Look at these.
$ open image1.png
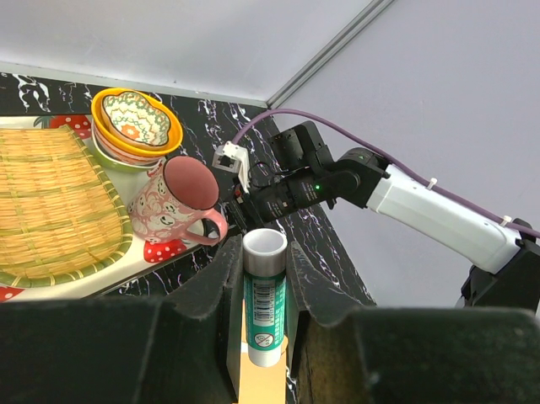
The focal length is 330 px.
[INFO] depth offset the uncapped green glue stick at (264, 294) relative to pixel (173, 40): -45.7 cm
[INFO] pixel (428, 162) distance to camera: 78.6 cm
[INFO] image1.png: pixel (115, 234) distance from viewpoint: 42.7 cm
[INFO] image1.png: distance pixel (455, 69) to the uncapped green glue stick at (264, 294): 79.3 cm
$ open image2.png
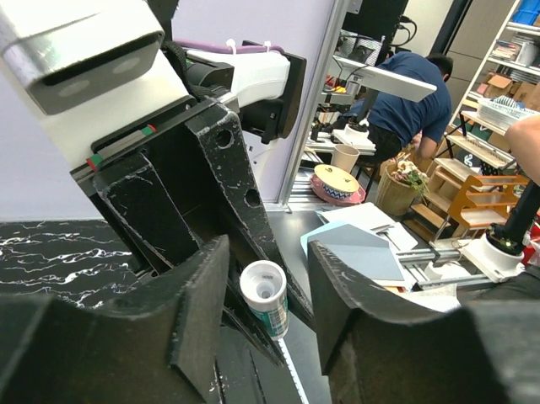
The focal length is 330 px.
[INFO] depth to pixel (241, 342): 58.7 cm
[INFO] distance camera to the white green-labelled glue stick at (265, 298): 14.7 cm
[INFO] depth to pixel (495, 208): 233.1 cm
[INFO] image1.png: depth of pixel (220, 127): 75.0 cm
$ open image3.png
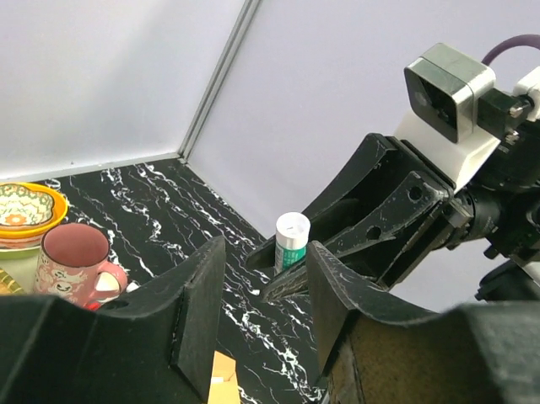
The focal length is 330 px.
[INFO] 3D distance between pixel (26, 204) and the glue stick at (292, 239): 53.6 cm
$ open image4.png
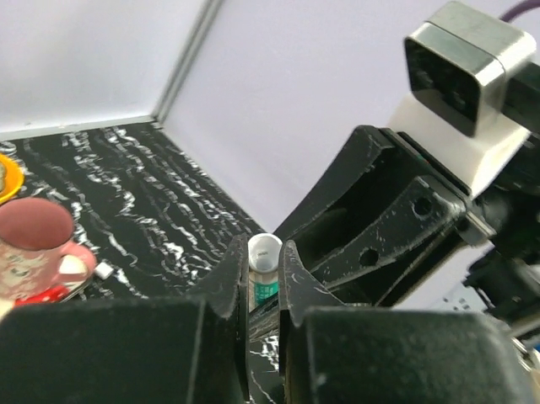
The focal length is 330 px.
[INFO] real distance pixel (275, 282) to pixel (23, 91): 68.6 cm
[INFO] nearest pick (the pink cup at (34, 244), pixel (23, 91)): the pink cup at (34, 244)
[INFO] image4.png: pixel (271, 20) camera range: 75.9 cm
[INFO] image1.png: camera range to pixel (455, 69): 72.4 cm
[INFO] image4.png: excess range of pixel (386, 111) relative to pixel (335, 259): 55.9 cm
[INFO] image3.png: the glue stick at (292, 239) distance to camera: 19.0 cm
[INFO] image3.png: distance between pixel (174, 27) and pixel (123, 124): 25.9 cm
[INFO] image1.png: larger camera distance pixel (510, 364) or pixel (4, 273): pixel (4, 273)
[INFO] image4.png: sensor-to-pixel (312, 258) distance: 19.1 cm
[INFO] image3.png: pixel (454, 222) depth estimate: 18.6 cm
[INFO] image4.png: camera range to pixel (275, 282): 15.3 cm
